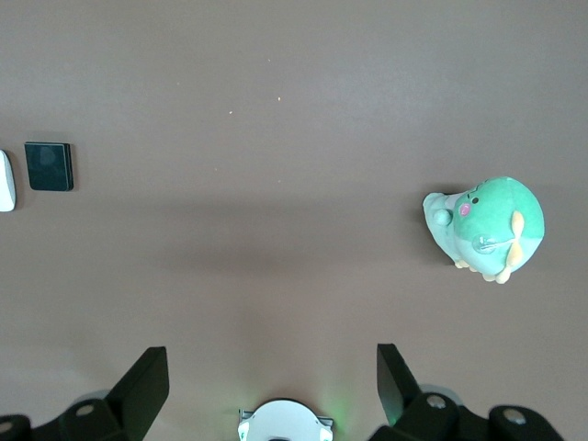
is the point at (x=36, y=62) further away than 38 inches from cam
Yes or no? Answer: No.
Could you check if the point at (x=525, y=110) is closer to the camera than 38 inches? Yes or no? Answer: Yes.
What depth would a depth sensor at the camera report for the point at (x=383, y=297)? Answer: ~25.1 inches.
